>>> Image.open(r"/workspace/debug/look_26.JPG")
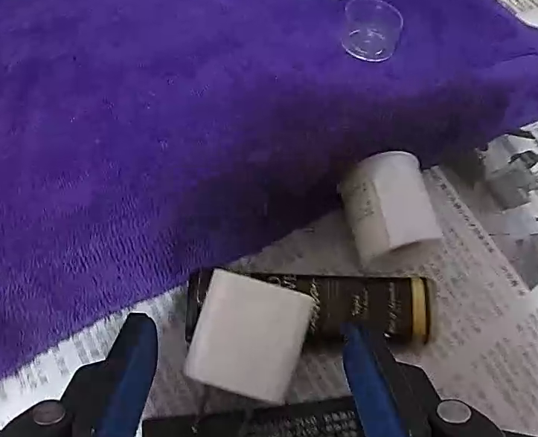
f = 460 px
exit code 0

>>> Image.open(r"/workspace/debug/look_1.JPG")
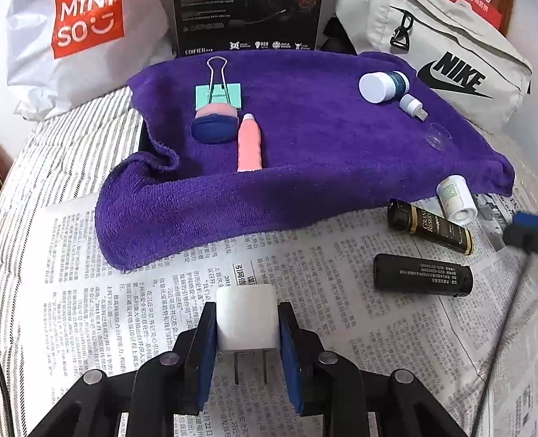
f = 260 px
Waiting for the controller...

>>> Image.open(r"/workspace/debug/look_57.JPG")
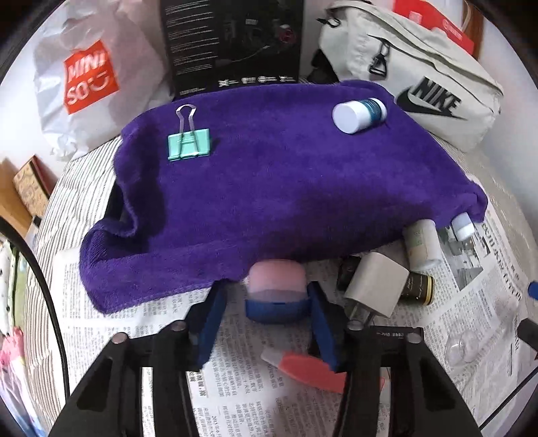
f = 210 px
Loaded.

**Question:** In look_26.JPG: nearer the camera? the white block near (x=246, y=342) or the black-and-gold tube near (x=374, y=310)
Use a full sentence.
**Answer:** Between the white block near (x=246, y=342) and the black-and-gold tube near (x=374, y=310), the one closer to the camera is the white block.

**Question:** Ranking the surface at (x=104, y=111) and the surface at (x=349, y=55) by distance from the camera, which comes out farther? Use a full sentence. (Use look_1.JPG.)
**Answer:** Ranking the surface at (x=104, y=111) and the surface at (x=349, y=55) by depth, the farther comes out as the surface at (x=349, y=55).

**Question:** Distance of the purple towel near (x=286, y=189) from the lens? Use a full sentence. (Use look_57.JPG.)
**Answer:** Seen from the camera, the purple towel near (x=286, y=189) lies at a depth of 0.161m.

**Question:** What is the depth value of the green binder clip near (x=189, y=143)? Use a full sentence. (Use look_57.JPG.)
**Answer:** Measured from the camera, the green binder clip near (x=189, y=143) is 0.176m away.

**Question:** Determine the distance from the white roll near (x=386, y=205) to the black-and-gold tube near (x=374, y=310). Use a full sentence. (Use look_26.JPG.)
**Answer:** From the white roll near (x=386, y=205) to the black-and-gold tube near (x=374, y=310) it is 0.032m.

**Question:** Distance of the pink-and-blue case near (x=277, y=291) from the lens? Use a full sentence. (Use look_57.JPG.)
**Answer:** The picture puts the pink-and-blue case near (x=277, y=291) at a depth of 0.104m.

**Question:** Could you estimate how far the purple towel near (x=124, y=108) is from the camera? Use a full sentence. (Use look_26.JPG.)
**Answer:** The purple towel near (x=124, y=108) is at a depth of 0.177m.

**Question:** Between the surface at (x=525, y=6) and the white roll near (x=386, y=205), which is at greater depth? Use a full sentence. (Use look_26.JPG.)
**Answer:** Of the surface at (x=525, y=6) and the white roll near (x=386, y=205), the one sitting further away is the surface at (x=525, y=6).

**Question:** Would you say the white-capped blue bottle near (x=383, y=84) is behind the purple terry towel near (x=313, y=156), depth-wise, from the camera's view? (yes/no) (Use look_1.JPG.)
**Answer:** Yes

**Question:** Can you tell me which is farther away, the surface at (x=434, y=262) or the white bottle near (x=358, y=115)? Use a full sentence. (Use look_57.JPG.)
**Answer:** Between the surface at (x=434, y=262) and the white bottle near (x=358, y=115), the more distant from the lens is the white bottle near (x=358, y=115).

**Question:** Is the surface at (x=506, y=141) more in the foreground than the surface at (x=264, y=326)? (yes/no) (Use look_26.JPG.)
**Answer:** No

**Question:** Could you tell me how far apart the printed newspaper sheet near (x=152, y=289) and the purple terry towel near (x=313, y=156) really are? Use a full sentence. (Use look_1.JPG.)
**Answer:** The distance from the printed newspaper sheet near (x=152, y=289) to the purple terry towel near (x=313, y=156) is 0.144m.

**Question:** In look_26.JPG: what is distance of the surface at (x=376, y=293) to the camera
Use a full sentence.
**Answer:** The picture puts the surface at (x=376, y=293) at a depth of 0.139m.

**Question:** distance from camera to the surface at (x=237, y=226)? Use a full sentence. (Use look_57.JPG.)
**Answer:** Looking through the camera, the surface at (x=237, y=226) is about 0.144m away.

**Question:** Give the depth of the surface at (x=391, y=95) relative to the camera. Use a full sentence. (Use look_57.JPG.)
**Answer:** The depth of the surface at (x=391, y=95) is 0.205m.

